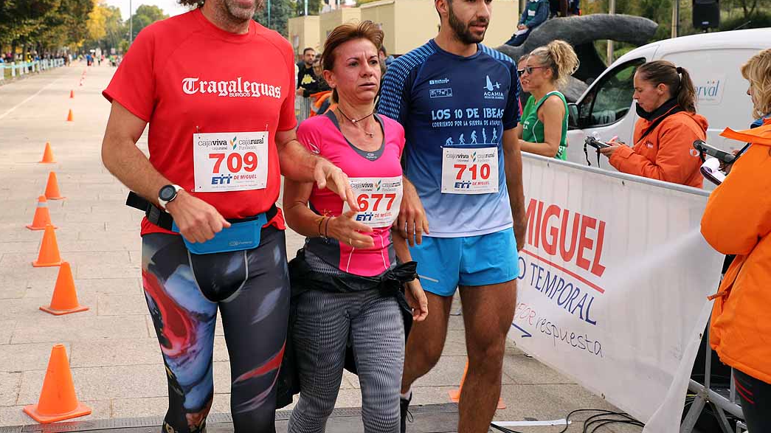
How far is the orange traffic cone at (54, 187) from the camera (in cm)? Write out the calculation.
Edge pixels: (50, 171), (59, 199)
Actual size ≈ 39.6 cm
Size in pixels = √((59 - 50)² + (199 - 171)²) = 29 px
Focal length ≈ 870 px
Depth = focal length × actual size / size in pixels = 870 × 39.6 / 29 = 1188.0 cm
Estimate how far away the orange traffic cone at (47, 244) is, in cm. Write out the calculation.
Edge pixels: (53, 225), (39, 267)
Actual size ≈ 40.0 cm
Size in pixels = √((53 - 39)² + (267 - 225)²) = 44 px
Depth = focal length × actual size / size in pixels = 870 × 40.0 / 44 = 790.9 cm
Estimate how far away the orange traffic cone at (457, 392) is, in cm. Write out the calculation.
Edge pixels: (464, 363), (505, 408)
Actual size ≈ 34.1 cm
Size in pixels = √((505 - 464)² + (408 - 363)²) = 61 px
Depth = focal length × actual size / size in pixels = 870 × 34.1 / 61 = 486.3 cm
